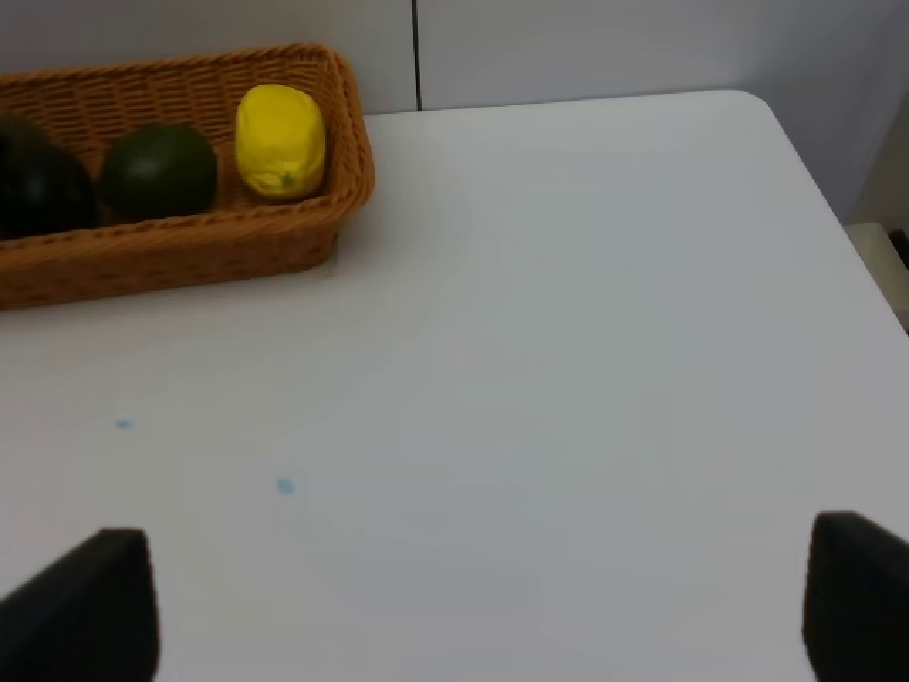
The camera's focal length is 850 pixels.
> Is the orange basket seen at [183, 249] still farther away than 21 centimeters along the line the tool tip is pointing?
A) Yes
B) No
A
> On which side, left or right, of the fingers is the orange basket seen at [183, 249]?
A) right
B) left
B
